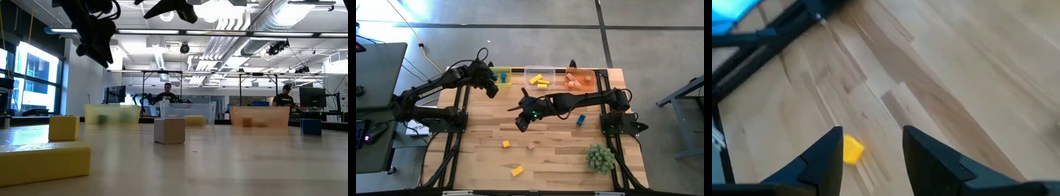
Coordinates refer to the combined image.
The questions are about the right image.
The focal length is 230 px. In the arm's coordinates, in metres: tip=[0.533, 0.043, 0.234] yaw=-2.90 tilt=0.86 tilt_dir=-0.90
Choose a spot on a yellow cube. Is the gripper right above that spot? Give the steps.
Yellow cube: at (853, 150)
Spot straight below the gripper: (940, 173)
Error right in the image ≈ -0.112 m
Error up in the image ≈ 0.033 m
Image right, in the arm's axes = (cos(yaw), sin(yaw)) = (cos(-2.90), sin(-2.90)) = (-0.971, -0.239)
Image up, in the arm's axes = (-sin(yaw), cos(yaw)) = (0.239, -0.971)
Move = error right * image right + error up * image up = -0.112 * (-0.971, -0.239) + 0.033 * (0.239, -0.971) = (0.117, -0.005) m
Target = tip + move = (0.533, 0.043) + (0.117, -0.005) = (0.650, 0.038) m
Length of the move = sqrt(0.117^2 + (-0.005)^2) = 0.117 m
Lined up (within 0.02 m)? 0.117 >= 0.02, so no
